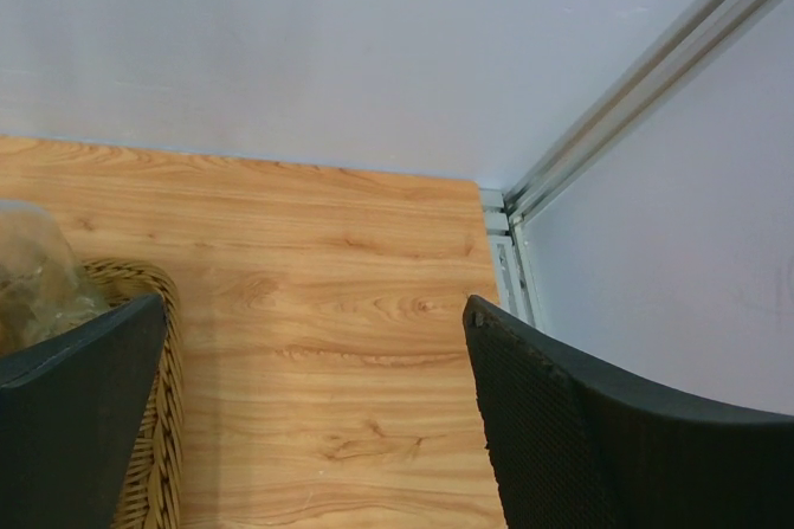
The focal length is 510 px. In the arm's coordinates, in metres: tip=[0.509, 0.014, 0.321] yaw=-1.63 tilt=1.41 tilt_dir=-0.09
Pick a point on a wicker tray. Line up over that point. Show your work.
Wicker tray: pixel (126, 279)
Spot straight below the gripper: (241, 456)
Gap right in the image ≈ -0.102 m
Gap up in the image ≈ 0.112 m
Image right, in the arm's axes = (cos(yaw), sin(yaw)) = (cos(-1.63), sin(-1.63)) = (-0.059, -0.998)
Image up, in the arm's axes = (-sin(yaw), cos(yaw)) = (0.998, -0.059)
Move = gap right * image right + gap up * image up = -0.102 * (-0.059, -0.998) + 0.112 * (0.998, -0.059) = (0.118, 0.095) m
New position = tip + move = (0.509, 0.014) + (0.118, 0.095) = (0.627, 0.109) m
Length of the move = sqrt(0.118^2 + 0.095^2) = 0.151 m
Lined up to begin with (within 0.02 m)? 0.151 >= 0.02, so no
